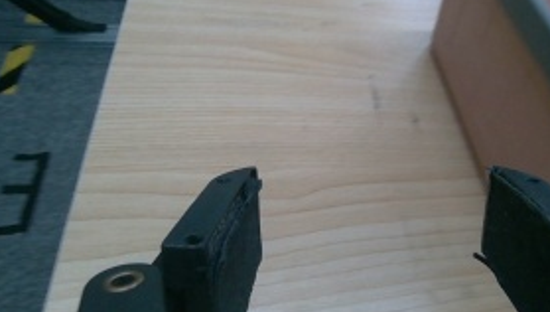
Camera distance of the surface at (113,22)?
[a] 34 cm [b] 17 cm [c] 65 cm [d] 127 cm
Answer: [d] 127 cm
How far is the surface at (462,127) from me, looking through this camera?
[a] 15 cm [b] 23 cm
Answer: [b] 23 cm
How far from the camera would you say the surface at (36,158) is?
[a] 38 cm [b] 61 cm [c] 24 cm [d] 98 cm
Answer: [d] 98 cm
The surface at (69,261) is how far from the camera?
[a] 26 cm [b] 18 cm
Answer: [b] 18 cm
